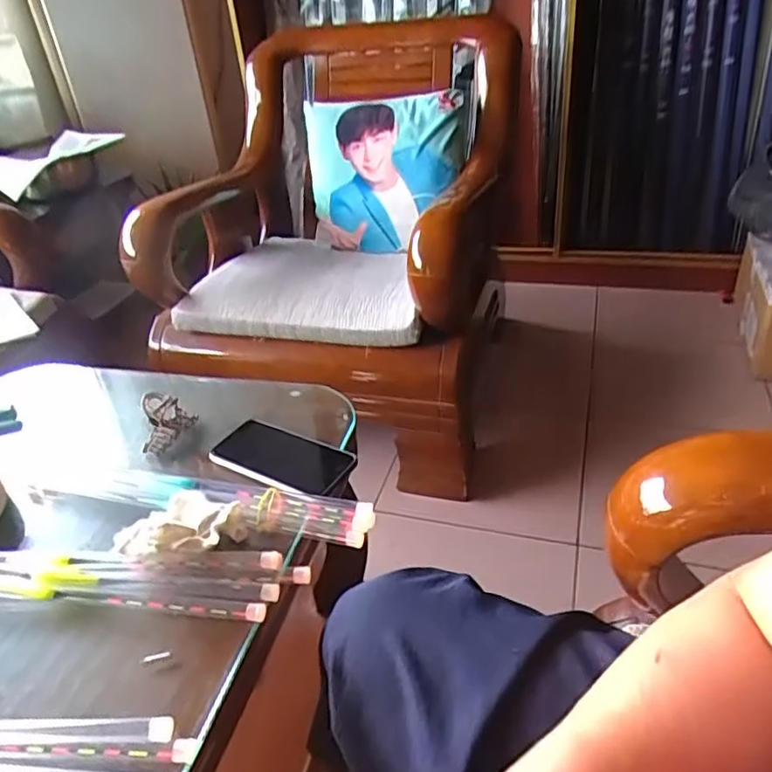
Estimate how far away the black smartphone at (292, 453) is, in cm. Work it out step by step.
Edges: (221, 440), (346, 482)
Real span across the line of sight ≈ 15.0 cm
Span in pixels = sqrt((346 - 221)^2 + (482 - 440)^2) = 132 px
Focal length ≈ 620 px
Depth = focal length * real span / span in pixels = 620 * 15.0 / 132 = 70.5 cm
